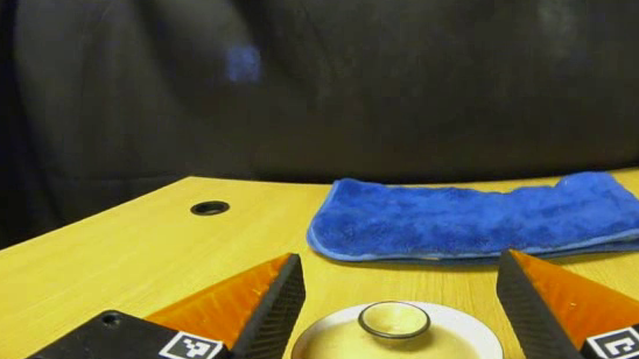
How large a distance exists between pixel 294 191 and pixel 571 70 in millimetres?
425

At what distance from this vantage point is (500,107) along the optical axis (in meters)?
0.429

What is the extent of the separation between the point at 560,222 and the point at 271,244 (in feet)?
0.879

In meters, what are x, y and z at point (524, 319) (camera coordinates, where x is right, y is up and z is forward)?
(0.065, -0.060, 0.110)

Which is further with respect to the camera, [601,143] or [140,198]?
[140,198]

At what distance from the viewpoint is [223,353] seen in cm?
8.6

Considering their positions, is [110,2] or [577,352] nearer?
[577,352]

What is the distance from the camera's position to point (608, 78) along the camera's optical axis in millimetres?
361

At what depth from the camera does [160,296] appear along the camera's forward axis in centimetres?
27.1

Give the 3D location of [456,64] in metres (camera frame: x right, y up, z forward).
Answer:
(0.166, 0.157, 0.418)

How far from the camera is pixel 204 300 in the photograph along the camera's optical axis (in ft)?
0.393

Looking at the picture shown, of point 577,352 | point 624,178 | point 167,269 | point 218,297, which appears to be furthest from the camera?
point 624,178

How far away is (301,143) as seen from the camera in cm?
54.9

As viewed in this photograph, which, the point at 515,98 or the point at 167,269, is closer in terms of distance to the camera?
the point at 167,269

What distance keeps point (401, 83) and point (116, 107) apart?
1.527 ft

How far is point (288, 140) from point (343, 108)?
0.340 feet

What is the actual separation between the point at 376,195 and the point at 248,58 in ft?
0.937

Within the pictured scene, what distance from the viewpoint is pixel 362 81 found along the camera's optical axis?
0.469 m

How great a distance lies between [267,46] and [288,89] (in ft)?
0.245

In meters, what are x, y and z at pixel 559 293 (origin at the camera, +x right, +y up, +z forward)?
(0.075, -0.049, 0.104)

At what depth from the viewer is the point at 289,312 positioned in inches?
5.40

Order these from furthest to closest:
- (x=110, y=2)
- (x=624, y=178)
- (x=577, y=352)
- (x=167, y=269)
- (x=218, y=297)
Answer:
(x=110, y=2) → (x=624, y=178) → (x=167, y=269) → (x=218, y=297) → (x=577, y=352)

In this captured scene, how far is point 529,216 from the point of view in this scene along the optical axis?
285 millimetres
